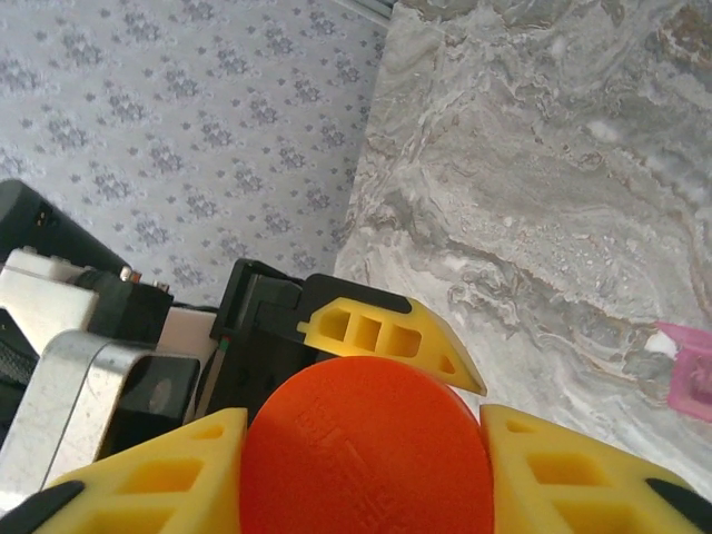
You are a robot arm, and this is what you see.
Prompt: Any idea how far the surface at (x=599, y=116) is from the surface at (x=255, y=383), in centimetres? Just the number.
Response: 36.1

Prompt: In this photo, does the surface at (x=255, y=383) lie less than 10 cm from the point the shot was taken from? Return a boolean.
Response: False

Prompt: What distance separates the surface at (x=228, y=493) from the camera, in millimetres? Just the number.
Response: 73

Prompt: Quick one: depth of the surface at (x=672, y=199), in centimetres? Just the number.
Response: 30.7

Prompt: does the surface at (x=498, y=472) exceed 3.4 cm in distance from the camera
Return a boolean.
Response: True

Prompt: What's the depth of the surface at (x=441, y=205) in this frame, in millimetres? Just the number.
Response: 532

